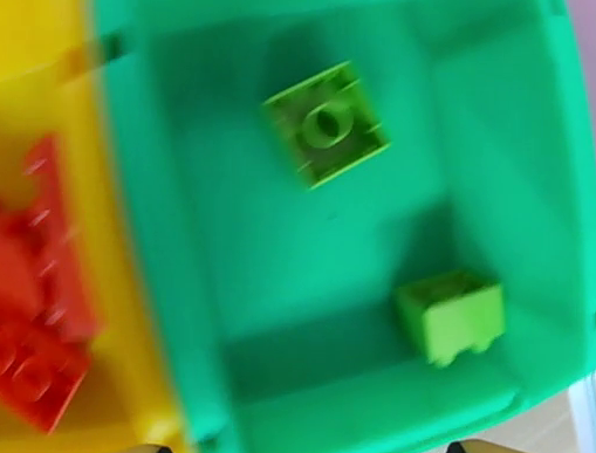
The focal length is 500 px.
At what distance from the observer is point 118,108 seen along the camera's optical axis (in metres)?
0.094

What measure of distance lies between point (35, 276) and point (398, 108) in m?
0.142

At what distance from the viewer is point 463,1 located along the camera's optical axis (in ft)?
0.474

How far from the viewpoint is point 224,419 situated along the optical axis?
0.104 m

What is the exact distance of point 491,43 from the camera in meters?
0.137

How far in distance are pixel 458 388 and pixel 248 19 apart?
15.4cm

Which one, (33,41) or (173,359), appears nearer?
(173,359)

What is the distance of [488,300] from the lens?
164 mm

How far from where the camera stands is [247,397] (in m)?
0.182

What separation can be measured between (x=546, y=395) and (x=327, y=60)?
0.472 feet

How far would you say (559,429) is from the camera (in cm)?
21.8

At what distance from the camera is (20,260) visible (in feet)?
0.447

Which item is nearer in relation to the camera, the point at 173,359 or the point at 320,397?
the point at 173,359

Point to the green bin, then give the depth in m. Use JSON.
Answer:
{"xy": [523, 150], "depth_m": 0.137}

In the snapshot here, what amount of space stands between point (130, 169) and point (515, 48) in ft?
0.358

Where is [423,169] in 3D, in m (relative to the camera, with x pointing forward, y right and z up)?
(0.185, 0.048, 0.022)

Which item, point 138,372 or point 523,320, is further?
point 523,320

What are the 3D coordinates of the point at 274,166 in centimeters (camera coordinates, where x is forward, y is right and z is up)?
(17.6, -0.8, 2.1)
